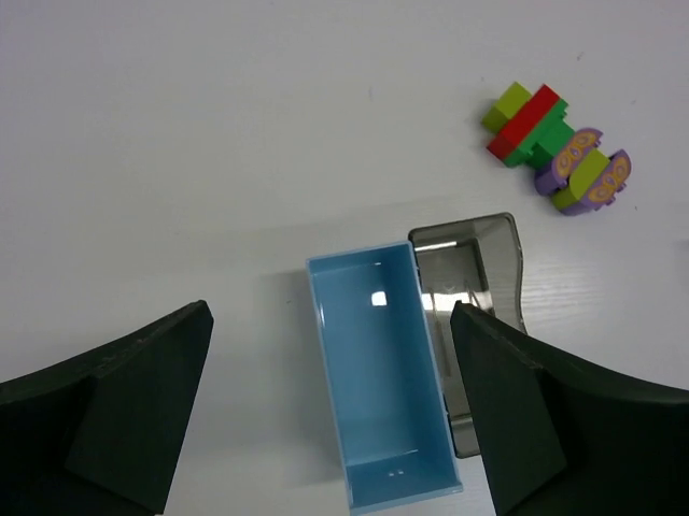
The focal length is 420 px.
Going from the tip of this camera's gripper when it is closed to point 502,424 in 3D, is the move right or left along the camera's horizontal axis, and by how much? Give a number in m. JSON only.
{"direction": "right", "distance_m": 0.044}

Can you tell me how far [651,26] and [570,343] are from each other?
1.057 feet

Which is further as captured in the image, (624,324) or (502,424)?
(624,324)

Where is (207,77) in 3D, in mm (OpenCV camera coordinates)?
(-127, -163, 377)

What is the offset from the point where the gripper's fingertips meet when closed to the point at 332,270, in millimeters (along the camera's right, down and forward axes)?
(-7, -9, 204)

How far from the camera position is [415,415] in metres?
0.327

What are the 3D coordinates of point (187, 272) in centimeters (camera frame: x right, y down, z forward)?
(-13.4, 1.2, 35.0)

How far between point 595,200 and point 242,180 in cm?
29.7

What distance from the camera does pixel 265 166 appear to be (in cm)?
36.7

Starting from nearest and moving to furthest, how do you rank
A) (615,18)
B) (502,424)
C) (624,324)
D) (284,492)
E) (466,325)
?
(502,424)
(466,325)
(284,492)
(624,324)
(615,18)

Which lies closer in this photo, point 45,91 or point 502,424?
point 502,424

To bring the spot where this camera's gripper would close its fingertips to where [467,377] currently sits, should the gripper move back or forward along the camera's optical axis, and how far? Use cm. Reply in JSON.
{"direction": "back", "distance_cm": 1.9}

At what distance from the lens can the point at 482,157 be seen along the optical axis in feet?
1.244

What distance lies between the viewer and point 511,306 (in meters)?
0.359

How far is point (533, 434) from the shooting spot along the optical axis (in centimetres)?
8.5

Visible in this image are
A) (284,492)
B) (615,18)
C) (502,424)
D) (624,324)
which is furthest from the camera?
(615,18)

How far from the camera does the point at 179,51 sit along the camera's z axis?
1.243 feet

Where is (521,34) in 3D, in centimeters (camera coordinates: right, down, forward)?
(16.6, -21.5, 40.0)

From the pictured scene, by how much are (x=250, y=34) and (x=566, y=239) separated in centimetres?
34.1

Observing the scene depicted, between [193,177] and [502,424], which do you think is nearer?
[502,424]

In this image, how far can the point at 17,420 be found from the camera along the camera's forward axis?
6.4 cm

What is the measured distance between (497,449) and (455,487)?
179mm

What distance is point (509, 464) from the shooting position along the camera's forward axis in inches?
3.85

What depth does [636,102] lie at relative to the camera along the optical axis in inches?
15.57

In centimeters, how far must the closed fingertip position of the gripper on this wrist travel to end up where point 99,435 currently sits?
8.0

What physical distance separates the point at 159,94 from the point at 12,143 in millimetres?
130

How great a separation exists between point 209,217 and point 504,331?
300 mm
